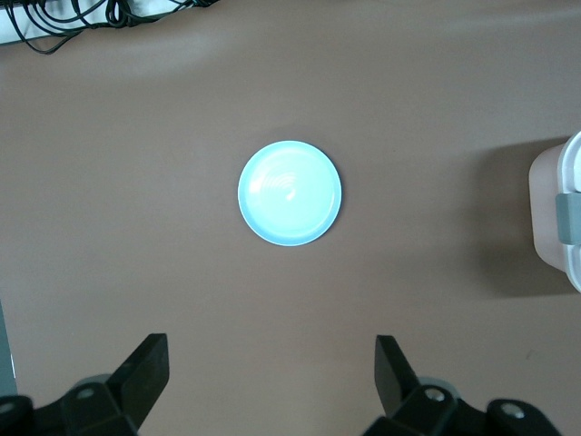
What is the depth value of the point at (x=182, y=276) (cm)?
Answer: 68.5
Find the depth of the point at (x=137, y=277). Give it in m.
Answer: 0.700
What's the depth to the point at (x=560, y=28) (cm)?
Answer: 55.3
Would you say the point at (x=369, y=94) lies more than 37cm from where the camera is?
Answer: Yep
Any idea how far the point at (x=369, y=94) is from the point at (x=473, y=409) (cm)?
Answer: 57.4
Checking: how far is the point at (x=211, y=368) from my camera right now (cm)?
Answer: 69.2
